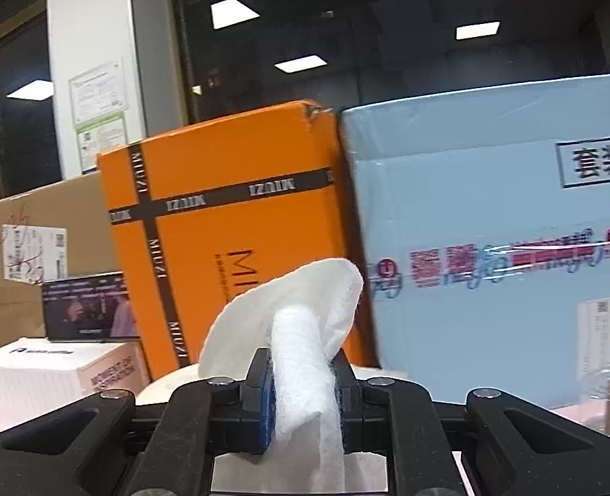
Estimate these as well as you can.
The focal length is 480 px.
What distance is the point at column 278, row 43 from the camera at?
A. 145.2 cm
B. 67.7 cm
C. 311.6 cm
C. 311.6 cm

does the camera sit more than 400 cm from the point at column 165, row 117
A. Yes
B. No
B. No

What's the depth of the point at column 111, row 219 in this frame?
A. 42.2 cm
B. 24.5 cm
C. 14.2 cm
A. 42.2 cm

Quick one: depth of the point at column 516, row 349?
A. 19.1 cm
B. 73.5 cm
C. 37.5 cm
C. 37.5 cm

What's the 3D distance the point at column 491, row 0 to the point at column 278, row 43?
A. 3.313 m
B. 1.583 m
B. 1.583 m

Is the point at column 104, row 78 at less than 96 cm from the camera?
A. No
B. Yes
A. No

